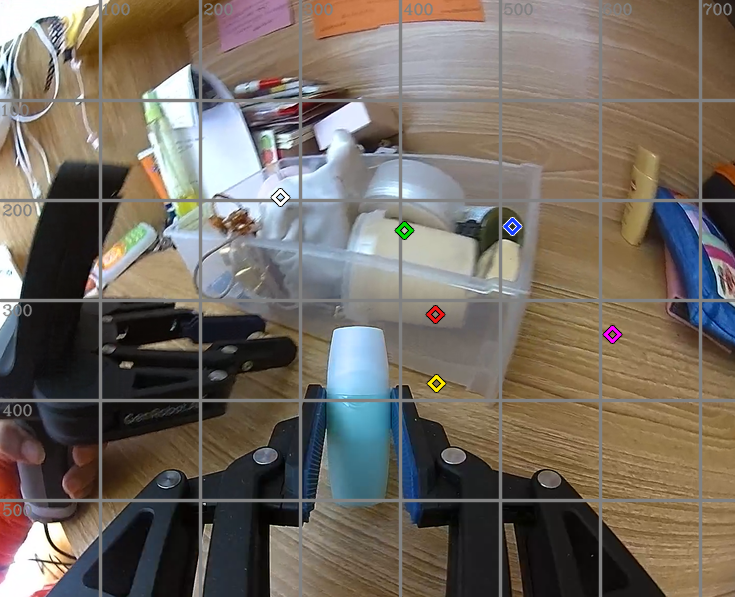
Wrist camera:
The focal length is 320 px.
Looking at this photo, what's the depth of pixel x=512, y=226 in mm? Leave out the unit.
192
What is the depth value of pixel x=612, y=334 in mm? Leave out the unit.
172
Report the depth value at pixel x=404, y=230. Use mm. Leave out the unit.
166
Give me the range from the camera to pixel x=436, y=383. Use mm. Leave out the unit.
167
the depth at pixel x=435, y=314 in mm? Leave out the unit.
128
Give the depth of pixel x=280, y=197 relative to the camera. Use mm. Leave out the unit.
175
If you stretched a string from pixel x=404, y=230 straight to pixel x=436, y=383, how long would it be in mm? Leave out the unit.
84
